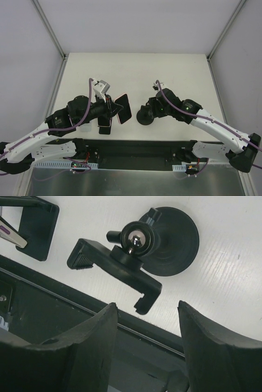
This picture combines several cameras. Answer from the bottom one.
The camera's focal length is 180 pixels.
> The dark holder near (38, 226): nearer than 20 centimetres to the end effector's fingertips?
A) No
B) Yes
A) No
